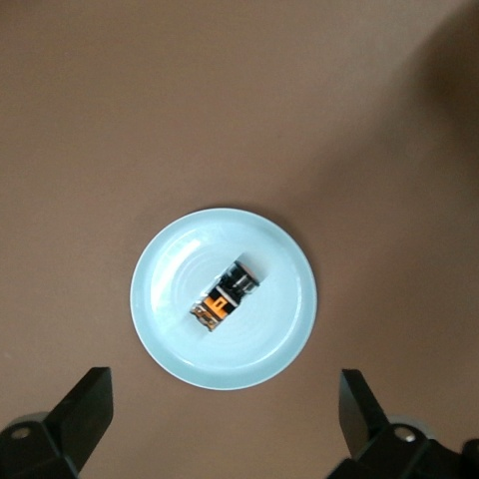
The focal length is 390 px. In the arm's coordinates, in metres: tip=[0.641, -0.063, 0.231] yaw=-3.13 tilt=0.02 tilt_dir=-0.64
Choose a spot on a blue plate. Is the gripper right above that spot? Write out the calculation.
Blue plate: pixel (257, 341)
Where the gripper would land: (243, 292)
Error right in the image ≈ 0.012 m
Error up in the image ≈ -0.057 m
Image right, in the arm's axes = (cos(yaw), sin(yaw)) = (cos(-3.13), sin(-3.13)) = (-1.000, -0.012)
Image up, in the arm's axes = (-sin(yaw), cos(yaw)) = (0.012, -1.000)
Move = error right × image right + error up × image up = 0.012 × (-1.000, -0.012) + (-0.057) × (0.012, -1.000) = (-0.013, 0.057) m
Goal = tip + move = (0.641, -0.063) + (-0.013, 0.057) = (0.628, -0.006) m
Distance to move = √((-0.013)² + 0.057²) = 0.058 m
Lined up (within 0.02 m)? 0.058 ≥ 0.02, so no
